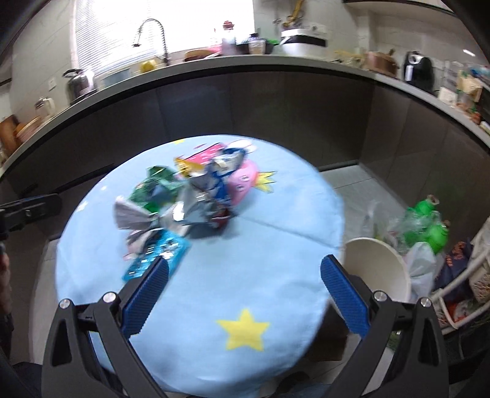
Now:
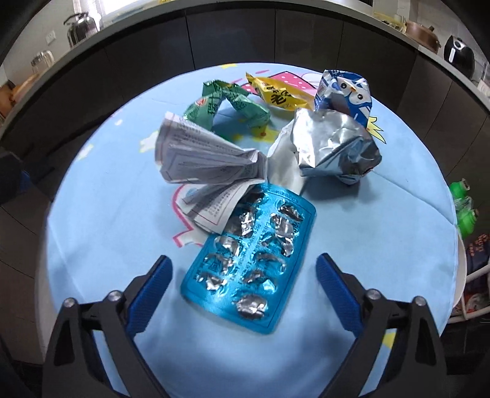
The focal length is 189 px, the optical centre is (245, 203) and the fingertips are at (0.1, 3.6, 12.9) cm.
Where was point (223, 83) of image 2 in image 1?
[158, 168]
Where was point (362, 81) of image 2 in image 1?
[234, 154]
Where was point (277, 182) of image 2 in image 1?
[172, 229]
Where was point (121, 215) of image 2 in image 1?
[101, 247]
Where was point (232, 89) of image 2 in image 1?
[161, 173]
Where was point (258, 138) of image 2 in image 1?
[172, 203]
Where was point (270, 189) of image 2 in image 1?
[166, 233]
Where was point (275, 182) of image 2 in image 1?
[170, 229]
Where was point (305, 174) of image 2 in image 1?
[185, 224]
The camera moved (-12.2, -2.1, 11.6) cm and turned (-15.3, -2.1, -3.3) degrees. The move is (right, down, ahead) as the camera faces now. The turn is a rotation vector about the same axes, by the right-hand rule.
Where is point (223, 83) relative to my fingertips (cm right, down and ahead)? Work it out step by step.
In image 1: (158, 168)
Lens distortion: too large to triangulate
Estimated depth ≈ 18.7 cm
Right of the camera ≈ -2.6 cm
Down from the camera ≈ -14.0 cm
Offset = (right, down, depth) − fingertips = (-2.6, -14.0, 18.7) − (0.1, 3.6, 12.9) = (-2.7, -17.6, 5.8) cm
Would closing now pinch that exact spot? no
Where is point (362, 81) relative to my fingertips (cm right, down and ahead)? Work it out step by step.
In image 1: (234, 154)
Lens distortion: too large to triangulate
Estimated depth ≈ 13.7 cm
Right of the camera ≈ 12.2 cm
Down from the camera ≈ -12.7 cm
Offset = (right, down, depth) − fingertips = (12.2, -12.7, 13.7) − (0.1, 3.6, 12.9) = (12.1, -16.3, 0.8) cm
Would closing now pinch that exact spot? no
